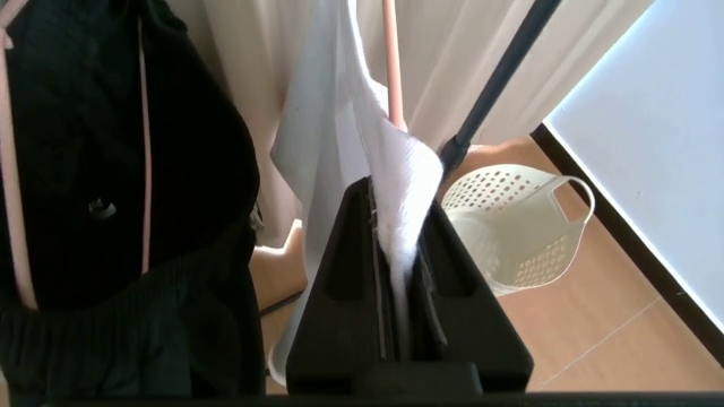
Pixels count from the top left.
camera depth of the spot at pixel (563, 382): 114.7 centimeters
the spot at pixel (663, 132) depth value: 112.7 centimeters
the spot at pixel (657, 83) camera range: 109.3 centimeters
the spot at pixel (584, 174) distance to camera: 143.6 centimeters
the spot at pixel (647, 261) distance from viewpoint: 131.2 centimeters
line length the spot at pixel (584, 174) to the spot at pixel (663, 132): 33.1 centimeters
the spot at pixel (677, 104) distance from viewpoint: 107.0 centimeters
